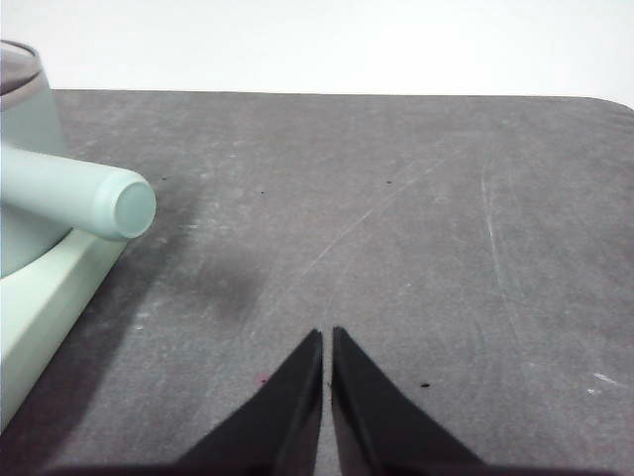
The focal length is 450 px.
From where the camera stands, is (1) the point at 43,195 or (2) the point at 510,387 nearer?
(1) the point at 43,195

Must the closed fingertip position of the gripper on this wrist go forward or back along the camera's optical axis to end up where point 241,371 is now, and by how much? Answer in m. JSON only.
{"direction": "forward", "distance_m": 0.131}

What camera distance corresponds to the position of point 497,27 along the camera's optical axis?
618 millimetres

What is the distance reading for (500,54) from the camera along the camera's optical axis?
63.7 centimetres

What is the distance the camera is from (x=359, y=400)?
0.274 ft

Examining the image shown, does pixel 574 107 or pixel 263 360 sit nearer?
pixel 263 360

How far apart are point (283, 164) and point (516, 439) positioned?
0.341 meters

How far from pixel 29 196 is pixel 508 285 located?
11.61 inches

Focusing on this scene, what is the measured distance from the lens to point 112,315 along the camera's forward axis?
287 mm

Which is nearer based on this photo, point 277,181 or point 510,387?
point 510,387

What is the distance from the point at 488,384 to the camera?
0.822 ft

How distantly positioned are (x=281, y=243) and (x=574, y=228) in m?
0.249

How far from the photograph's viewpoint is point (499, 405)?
240mm

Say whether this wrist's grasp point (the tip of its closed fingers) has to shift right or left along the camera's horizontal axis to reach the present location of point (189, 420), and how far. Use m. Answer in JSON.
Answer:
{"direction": "left", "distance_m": 0.070}

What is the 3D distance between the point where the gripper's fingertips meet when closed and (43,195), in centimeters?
14.9

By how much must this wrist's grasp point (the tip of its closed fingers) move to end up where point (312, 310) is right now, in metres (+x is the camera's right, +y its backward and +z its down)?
(-0.009, -0.173, 0.020)

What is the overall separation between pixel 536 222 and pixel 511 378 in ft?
0.604

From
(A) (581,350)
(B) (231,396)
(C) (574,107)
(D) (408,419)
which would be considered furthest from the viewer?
(C) (574,107)

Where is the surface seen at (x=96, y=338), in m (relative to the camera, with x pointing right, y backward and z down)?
(-0.138, -0.272, 0.062)

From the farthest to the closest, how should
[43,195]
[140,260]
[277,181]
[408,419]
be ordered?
[277,181] > [140,260] > [43,195] > [408,419]

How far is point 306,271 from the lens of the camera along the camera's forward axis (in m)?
0.329

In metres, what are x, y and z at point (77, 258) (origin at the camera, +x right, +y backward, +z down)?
(-0.137, -0.249, 0.012)

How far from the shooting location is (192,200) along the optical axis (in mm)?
410

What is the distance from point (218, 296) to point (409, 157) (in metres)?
0.286

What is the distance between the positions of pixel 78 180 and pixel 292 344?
0.486 feet

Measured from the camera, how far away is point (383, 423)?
7.6 cm

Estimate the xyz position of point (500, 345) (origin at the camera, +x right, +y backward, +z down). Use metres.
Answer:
(0.108, -0.275, 0.067)
